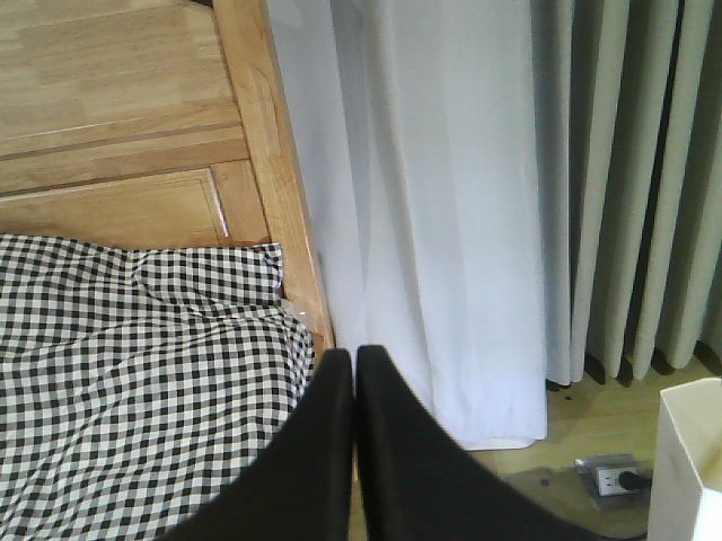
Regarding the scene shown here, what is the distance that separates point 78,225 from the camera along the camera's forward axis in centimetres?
91.1

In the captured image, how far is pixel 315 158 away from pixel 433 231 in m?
0.244

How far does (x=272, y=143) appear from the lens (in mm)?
842

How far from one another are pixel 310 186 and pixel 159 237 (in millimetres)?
269

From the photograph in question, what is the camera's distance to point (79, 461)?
694 mm

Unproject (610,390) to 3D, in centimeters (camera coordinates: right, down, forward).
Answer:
(61.3, 34.0, 133.1)

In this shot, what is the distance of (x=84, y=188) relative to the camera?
0.884 meters

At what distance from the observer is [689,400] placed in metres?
0.719

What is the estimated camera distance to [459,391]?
1.097 metres

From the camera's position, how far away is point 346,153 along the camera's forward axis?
0.989 m

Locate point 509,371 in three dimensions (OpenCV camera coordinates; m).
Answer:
(0.312, 0.246, 1.101)

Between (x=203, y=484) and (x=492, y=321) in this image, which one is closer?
(x=203, y=484)

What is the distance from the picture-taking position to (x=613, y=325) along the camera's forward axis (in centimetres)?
125.2

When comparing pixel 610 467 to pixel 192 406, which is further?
pixel 610 467

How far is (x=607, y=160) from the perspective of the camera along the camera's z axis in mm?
1066

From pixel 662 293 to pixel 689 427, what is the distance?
1.720ft

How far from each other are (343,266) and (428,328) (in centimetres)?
19.2

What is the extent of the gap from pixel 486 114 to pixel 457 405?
0.558m

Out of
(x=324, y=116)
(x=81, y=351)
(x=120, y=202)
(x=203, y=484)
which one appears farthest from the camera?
(x=324, y=116)

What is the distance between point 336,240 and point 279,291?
0.151 meters

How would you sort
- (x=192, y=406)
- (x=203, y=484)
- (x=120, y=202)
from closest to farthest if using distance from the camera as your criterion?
1. (x=203, y=484)
2. (x=192, y=406)
3. (x=120, y=202)

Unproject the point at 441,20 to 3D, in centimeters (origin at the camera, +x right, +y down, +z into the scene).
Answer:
(14.2, -34.7, 87.1)

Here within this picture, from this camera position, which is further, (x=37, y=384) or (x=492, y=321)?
(x=492, y=321)
